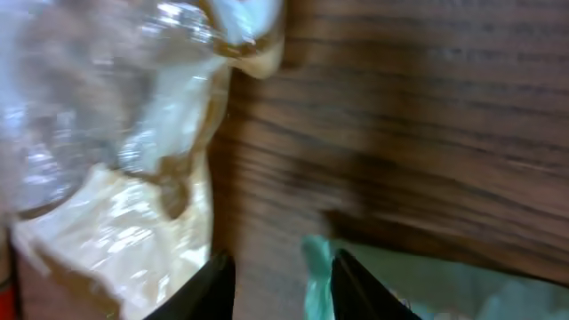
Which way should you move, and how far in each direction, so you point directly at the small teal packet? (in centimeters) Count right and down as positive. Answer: (6.1, 1.6)
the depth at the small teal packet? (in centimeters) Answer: 10.5
